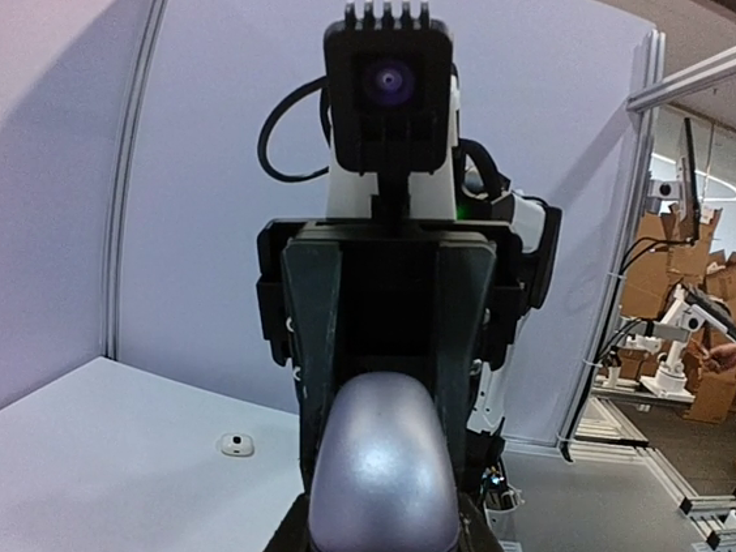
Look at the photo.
Say which is more distant from the camera: the case at column 383, row 479 or the spot at column 50, row 326. Format: JSON -> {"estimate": "spot at column 50, row 326"}
Can you measure the spot at column 229, row 328 to the case at column 383, row 479, in mm? A rough figure will do. Format: JSON -> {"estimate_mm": 856}
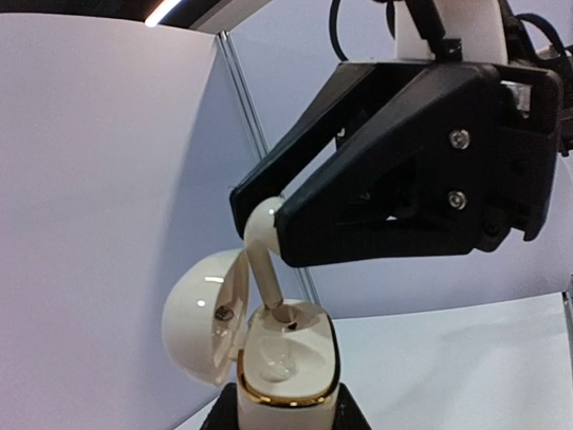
Say which is more distant from the camera: the white charging case at column 284, row 381 or the spot at column 61, row 37. Format: JSON -> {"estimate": "spot at column 61, row 37"}
Can you measure the white charging case at column 284, row 381 to the spot at column 39, row 310, in mm? A rough figure will do. Format: JSON -> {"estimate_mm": 619}
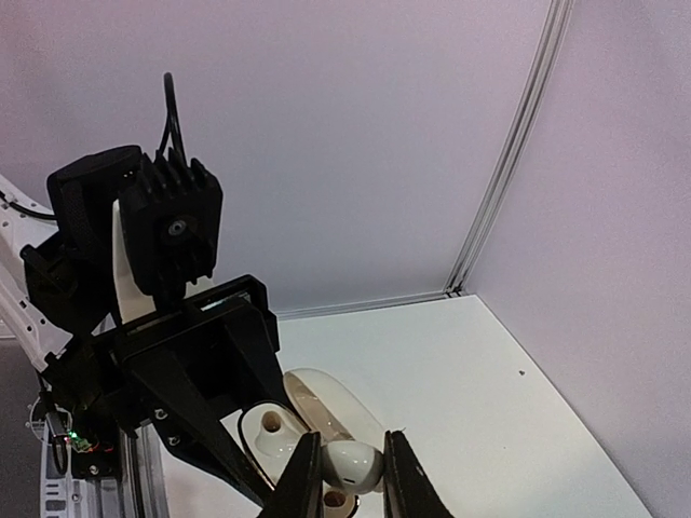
Say which is more distant from the camera: the case at column 265, row 433 or the white earbud at column 351, row 464. Format: JSON -> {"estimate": "case"}
Can you measure the spot at column 323, row 284 to the white earbud at column 351, row 464, in mm? A rough figure will do. Format: JSON -> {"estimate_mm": 657}
